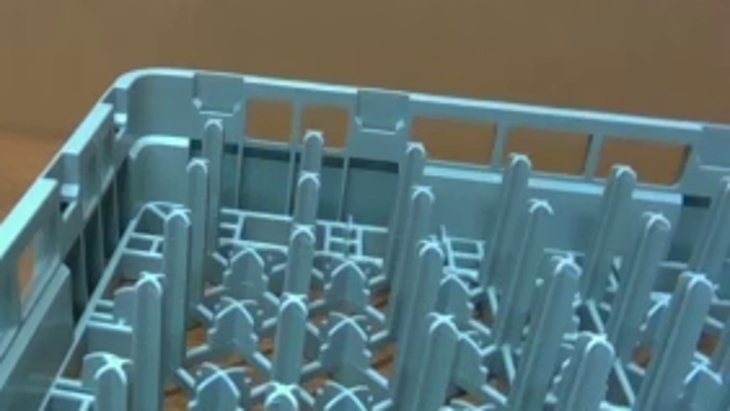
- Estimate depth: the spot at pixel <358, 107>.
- 48.8 centimetres
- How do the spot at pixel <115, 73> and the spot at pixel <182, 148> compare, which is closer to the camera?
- The spot at pixel <182, 148>
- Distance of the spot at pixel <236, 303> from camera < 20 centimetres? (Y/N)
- N
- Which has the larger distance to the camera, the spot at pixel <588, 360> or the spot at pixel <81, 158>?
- The spot at pixel <81, 158>
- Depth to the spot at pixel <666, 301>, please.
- 46.4 centimetres
